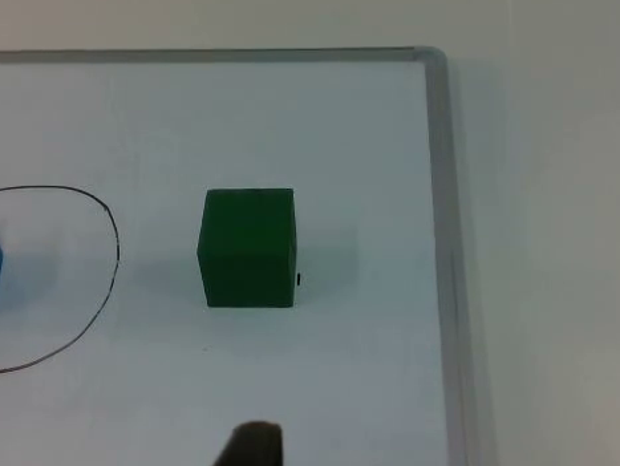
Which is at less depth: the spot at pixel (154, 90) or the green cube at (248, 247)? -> the green cube at (248, 247)
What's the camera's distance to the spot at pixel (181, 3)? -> 68.3 centimetres
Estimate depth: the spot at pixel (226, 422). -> 41.2 centimetres
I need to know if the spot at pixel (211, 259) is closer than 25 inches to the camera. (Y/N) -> Y
